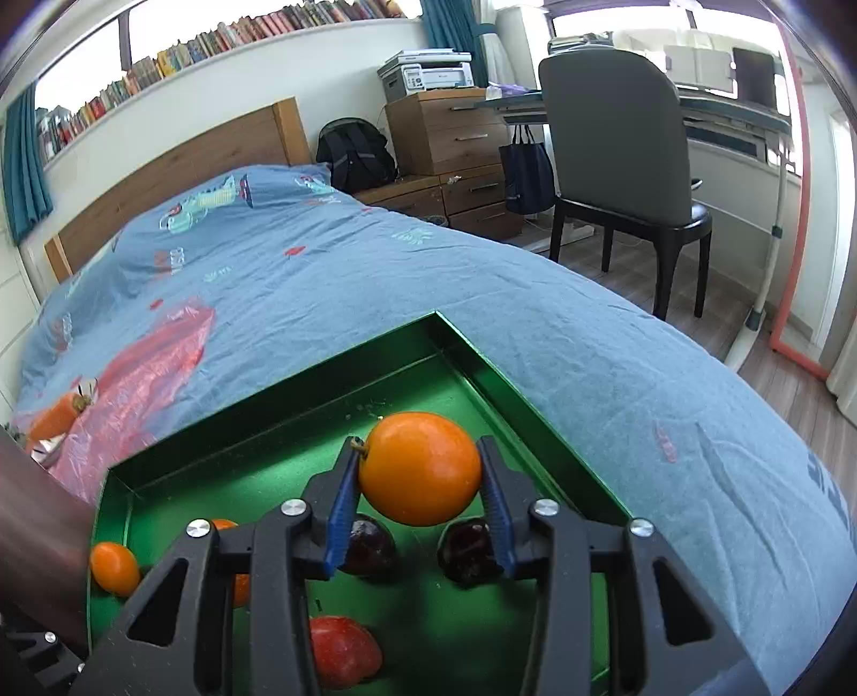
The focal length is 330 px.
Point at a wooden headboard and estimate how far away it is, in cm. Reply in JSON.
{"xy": [266, 136], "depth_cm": 118.0}
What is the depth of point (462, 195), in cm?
144.2
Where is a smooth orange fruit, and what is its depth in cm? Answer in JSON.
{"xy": [421, 467], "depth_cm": 9.2}
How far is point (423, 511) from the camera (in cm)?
9.2
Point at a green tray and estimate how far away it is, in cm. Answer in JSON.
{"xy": [444, 638], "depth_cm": 9.8}
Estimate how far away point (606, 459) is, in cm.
13.4
